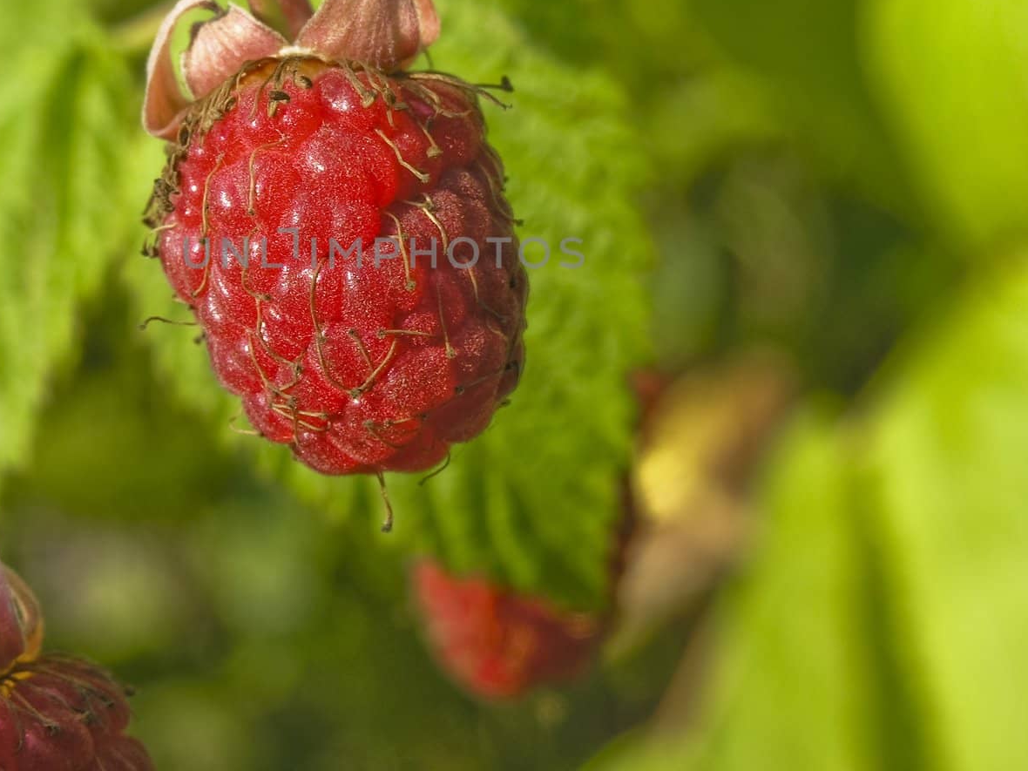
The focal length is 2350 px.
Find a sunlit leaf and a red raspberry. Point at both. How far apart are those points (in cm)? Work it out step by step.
Sunlit leaf: at (973, 50), depth ≈ 19.6 cm
Red raspberry: at (342, 224), depth ≈ 10.5 cm
Gap in the image plane ≈ 5.3 cm
Depth gap = 19.6 - 10.5 = 9.1 cm
Straight-line distance = √(gap in the image plane² + depth gap²) = √(5.3² + 9.1²) = 10.5 cm
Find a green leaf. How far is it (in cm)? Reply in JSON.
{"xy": [558, 196], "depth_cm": 14.5}
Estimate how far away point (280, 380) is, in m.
0.107
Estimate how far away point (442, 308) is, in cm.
10.4
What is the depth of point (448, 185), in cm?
10.6
